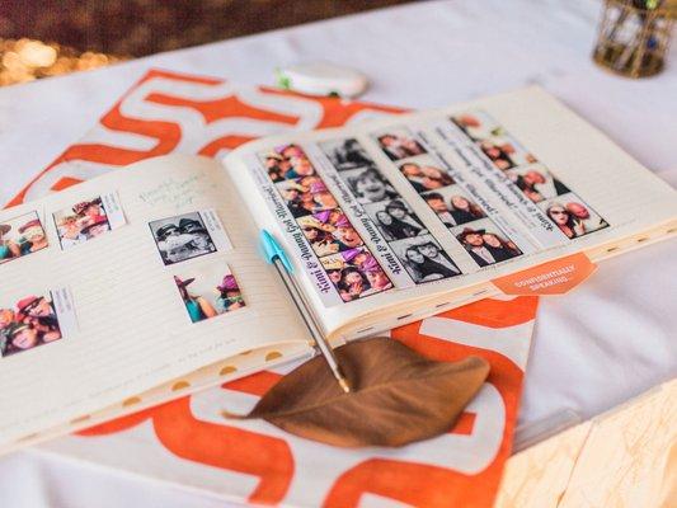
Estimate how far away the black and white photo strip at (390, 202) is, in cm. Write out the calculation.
Edge pixels: (329, 141), (439, 280)
True size across the line of sight ≈ 14.6 cm
Apparent size = √((439 - 329)² + (280 - 141)²) = 177 px
Focal length ≈ 650 px
Distance from the camera = focal length × true size / apparent size = 650 × 14.6 / 177 = 53.6 cm
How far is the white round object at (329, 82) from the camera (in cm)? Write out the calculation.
Edge pixels: (276, 74), (370, 84)
True size across the line of sight ≈ 10.3 cm
Apparent size = √((370 - 276)² + (84 - 74)²) = 95 px
Distance from the camera = focal length × true size / apparent size = 650 × 10.3 / 95 = 70.5 cm
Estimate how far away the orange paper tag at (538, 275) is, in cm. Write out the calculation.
Edge pixels: (503, 293), (596, 265)
True size across the line of sight ≈ 7.3 cm
Apparent size = √((596 - 503)² + (293 - 265)²) = 97 px
Distance from the camera = focal length × true size / apparent size = 650 × 7.3 / 97 = 48.9 cm
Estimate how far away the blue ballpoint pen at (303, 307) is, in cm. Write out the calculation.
Edge pixels: (260, 230), (351, 390)
True size across the line of sight ≈ 13.1 cm
Apparent size = √((351 - 260)² + (390 - 230)²) = 184 px
Distance from the camera = focal length × true size / apparent size = 650 × 13.1 / 184 = 46.3 cm
